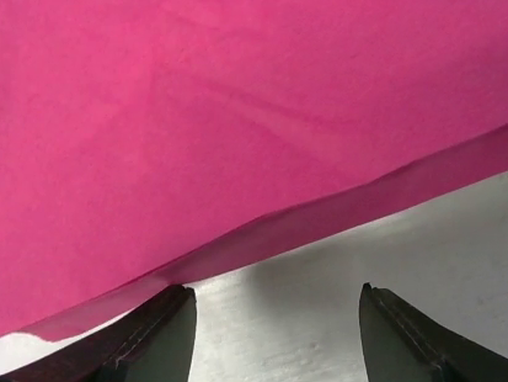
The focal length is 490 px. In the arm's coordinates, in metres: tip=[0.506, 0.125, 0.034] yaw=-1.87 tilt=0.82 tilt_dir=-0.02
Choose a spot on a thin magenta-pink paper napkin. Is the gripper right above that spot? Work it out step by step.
Thin magenta-pink paper napkin: pixel (256, 96)
Spot straight below the gripper: (290, 275)
Error right in the image ≈ 0.006 m (as if seen from straight overhead; perspective puts the point's pixel left of the landing spot)
Error up in the image ≈ 0.053 m
Image right, in the arm's axes = (cos(yaw), sin(yaw)) = (cos(-1.87), sin(-1.87)) = (-0.295, -0.956)
Image up, in the arm's axes = (-sin(yaw), cos(yaw)) = (0.956, -0.295)
Move = error right × image right + error up × image up = 0.006 × (-0.295, -0.956) + 0.053 × (0.956, -0.295) = (0.049, -0.021) m
New position = tip + move = (0.506, 0.125) + (0.049, -0.021) = (0.555, 0.104) m
Length of the move = √(0.049² + (-0.021)²) = 0.053 m
Lined up (within 0.02 m)? 0.053 ≥ 0.02, so no
